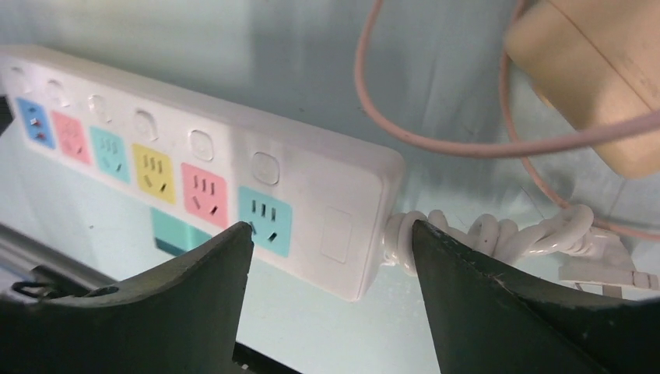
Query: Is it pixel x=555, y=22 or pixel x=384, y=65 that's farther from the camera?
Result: Pixel x=384, y=65
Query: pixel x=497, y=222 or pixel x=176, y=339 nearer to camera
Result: Pixel x=176, y=339
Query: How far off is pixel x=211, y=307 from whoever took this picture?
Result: 98 millimeters
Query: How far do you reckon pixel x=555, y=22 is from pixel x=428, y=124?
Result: 80 millimeters
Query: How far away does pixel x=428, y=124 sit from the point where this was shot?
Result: 165 millimeters
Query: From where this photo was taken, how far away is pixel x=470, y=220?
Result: 176 millimeters
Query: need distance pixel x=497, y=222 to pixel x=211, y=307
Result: 126 millimeters
